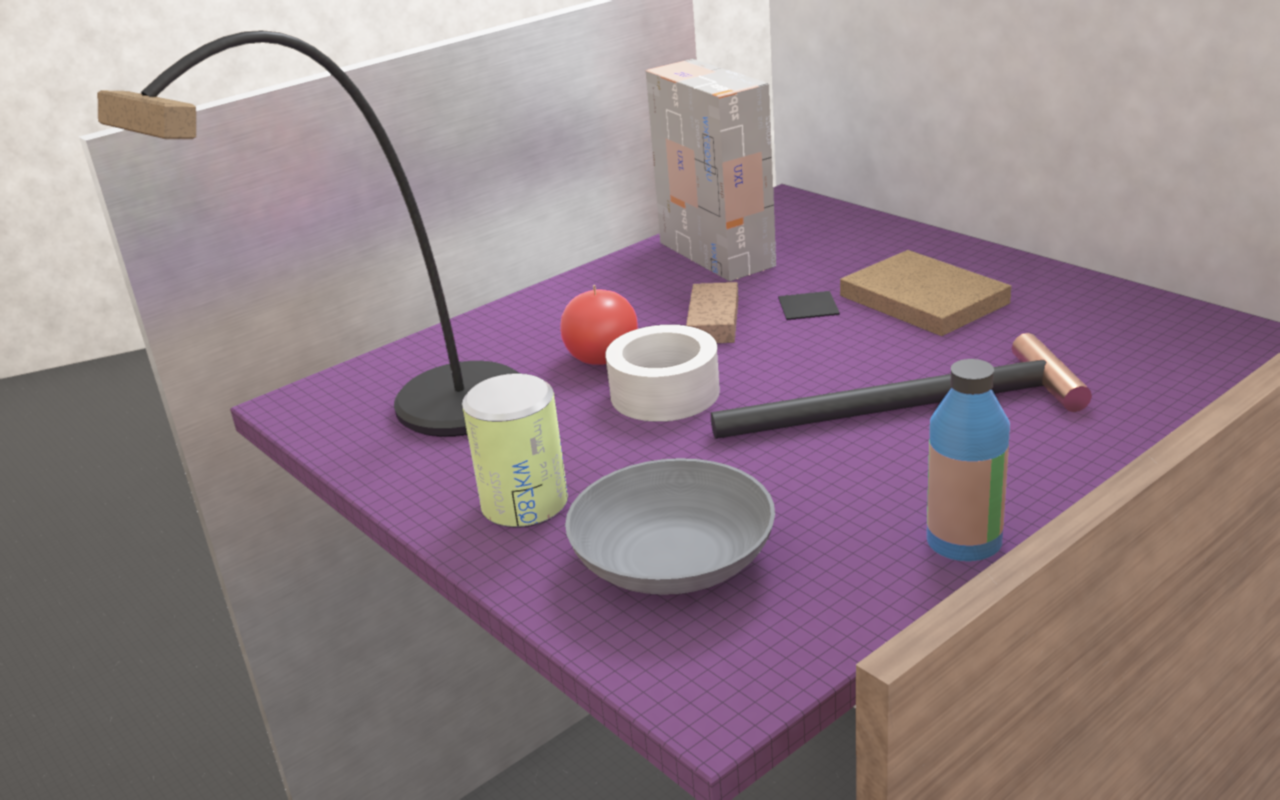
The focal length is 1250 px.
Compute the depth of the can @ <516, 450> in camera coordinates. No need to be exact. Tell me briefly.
The z-distance from the camera to the can @ <516, 450> is 100 cm.
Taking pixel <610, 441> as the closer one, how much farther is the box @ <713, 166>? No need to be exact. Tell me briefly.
Subtracting the depth of pixel <610, 441> from that of the box @ <713, 166> gives 24 cm.
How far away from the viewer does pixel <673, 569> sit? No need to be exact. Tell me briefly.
Pixel <673, 569> lies at roughly 96 cm from the camera.
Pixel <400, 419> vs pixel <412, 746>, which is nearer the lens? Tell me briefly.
Measured from the camera, the closer of pixel <400, 419> and pixel <412, 746> is pixel <400, 419>.
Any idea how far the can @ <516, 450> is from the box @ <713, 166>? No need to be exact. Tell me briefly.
The 3D distance between the can @ <516, 450> and the box @ <713, 166> comes to 52 cm.
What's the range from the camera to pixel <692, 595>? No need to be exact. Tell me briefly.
The camera sees pixel <692, 595> at a depth of 94 cm.
